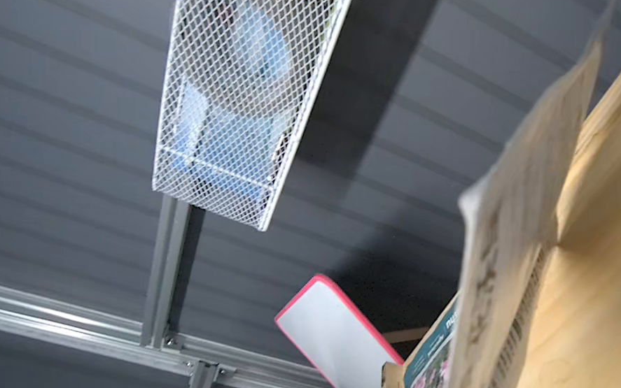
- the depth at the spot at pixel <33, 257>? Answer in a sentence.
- Seen from the camera, the spot at pixel <33, 257> lies at a depth of 0.777 m.
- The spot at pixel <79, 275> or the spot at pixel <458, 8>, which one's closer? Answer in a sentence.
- From the camera's viewpoint, the closer of the spot at pixel <458, 8> and the spot at pixel <79, 275> is the spot at pixel <458, 8>.
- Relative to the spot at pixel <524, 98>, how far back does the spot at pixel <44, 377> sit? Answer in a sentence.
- The distance from the camera to the spot at pixel <44, 377> minus the distance to the spot at pixel <524, 98> comes out to 0.287 m.
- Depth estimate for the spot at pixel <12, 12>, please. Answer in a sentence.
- Relative to the camera, the spot at pixel <12, 12> sits at a depth of 0.565 m.
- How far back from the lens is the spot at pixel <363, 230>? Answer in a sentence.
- Along the camera's viewing axis, the spot at pixel <363, 230> is 0.649 m out.
